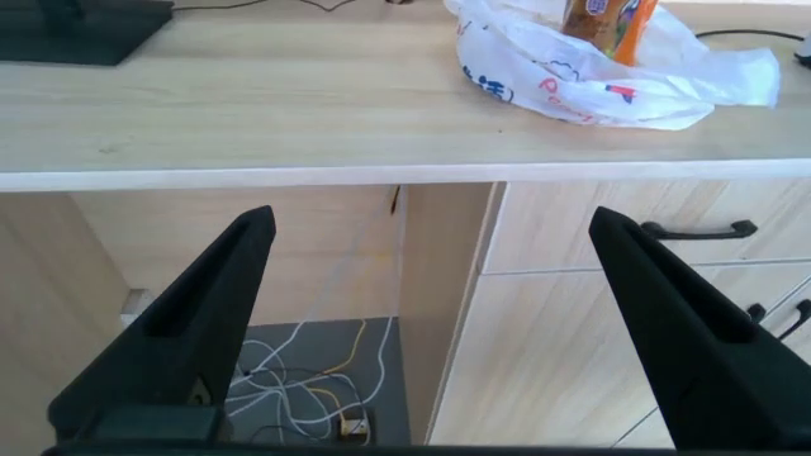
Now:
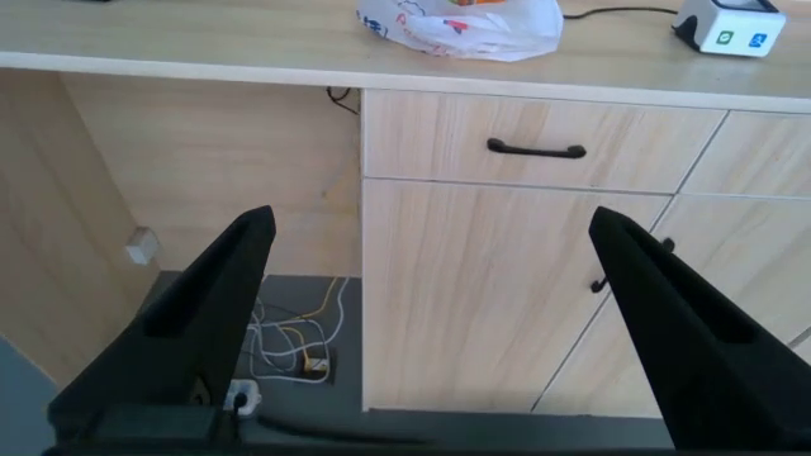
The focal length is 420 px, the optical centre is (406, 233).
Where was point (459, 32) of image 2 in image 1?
[629, 100]
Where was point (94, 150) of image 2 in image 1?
[78, 213]
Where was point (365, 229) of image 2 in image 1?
[468, 325]
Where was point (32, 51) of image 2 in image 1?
[38, 160]
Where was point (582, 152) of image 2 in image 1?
[752, 230]
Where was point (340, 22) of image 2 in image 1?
[430, 74]
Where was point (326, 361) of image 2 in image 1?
[364, 421]
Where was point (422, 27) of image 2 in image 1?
[578, 95]
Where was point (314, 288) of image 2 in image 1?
[339, 336]
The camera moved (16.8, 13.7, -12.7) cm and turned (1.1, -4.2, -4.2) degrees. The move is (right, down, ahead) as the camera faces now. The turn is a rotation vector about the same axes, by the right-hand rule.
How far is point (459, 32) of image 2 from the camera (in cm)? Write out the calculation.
Match in image 1: (629, 100)
Lens distortion: small
Corrected for the turn = (629, 100) rotated by (-1.1, 4.2, 4.2) degrees = (678, 122)
Disparity in x = 678 - 459 = 219 px
Pixels from centre = 678 - 406 = 272 px
Depth = (focal length * move right - pixels from centre * move ahead) / disparity = (420 * 16.8 - 272 * (-12.7)) / 219 = (7056 - (-3454.4)) / 219 = 10510.4 / 219 = 48.0 cm
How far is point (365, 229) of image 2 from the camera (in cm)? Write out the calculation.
Match in image 1: (468, 325)
Lens distortion: small
Corrected for the turn = (468, 325) rotated by (-1.1, 4.2, 4.2) degrees = (493, 340)
Disparity in x = 493 - 365 = 128 px
Pixels from centre = 493 - 406 = 87 px
Depth = (focal length * move right - pixels from centre * move ahead) / disparity = (420 * 16.8 - 87 * (-12.7)) / 128 = (7056 - (-1104.9)) / 128 = 8160.9 / 128 = 63.8 cm
